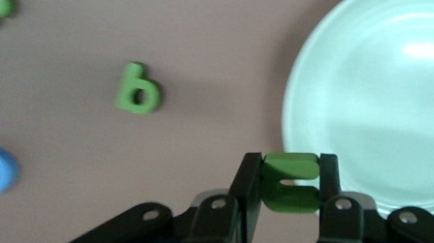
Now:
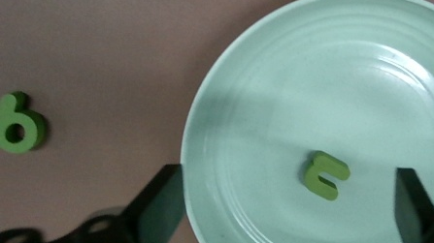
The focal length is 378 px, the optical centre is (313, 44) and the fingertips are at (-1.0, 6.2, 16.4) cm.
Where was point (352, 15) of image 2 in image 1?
out of view
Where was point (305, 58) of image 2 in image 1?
[382, 31]
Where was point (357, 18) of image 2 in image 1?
out of view
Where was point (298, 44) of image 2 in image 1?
[376, 17]
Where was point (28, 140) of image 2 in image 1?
[149, 103]
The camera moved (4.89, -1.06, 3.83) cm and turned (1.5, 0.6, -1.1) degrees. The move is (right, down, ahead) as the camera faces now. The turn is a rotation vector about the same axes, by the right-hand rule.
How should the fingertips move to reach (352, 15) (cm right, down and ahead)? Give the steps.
Match in image 1: out of view, so can't triangulate
Estimated depth ~ 21.3 cm
Right of the camera = (x - centre x) * depth / focal length = (352 - 313) * 21.3 / 378 = 2.2 cm
Down from the camera = (y - centre y) * depth / focal length = (15 - 44) * 21.3 / 378 = -1.6 cm
From the fingertips = (right, down, depth) - fingertips = (2.2, -1.6, 21.3) - (-1.0, 6.2, 16.4) = (3.2, -7.8, 4.9) cm
Between the fingers? no
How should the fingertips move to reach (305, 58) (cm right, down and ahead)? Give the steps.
Match in image 1: (382, 31)
Lens distortion: small
Corrected for the turn = (382, 31) rotated by (-1.5, -0.6, 1.1) degrees = (378, 42)
Parallax in x = 378 - 305 = 73 px
Pixels from centre = 378 - 313 = 65 px
Depth = (focal length * move right - pixels from centre * move ahead) / parallax = (378 * 4.89 - 65 * 3.83) / 73 = (1848.42 - 248.95) / 73 = 1599.47 / 73 = 21.9 cm
Right of the camera = (x - centre x) * depth / focal length = (305 - 313) * 21.9 / 378 = -0.5 cm
Down from the camera = (y - centre y) * depth / focal length = (58 - 44) * 21.9 / 378 = 0.8 cm
From the fingertips = (right, down, depth) - fingertips = (-0.5, 0.8, 21.9) - (-1.0, 6.2, 16.4) = (0.5, -5.4, 5.5) cm
Between the fingers? no
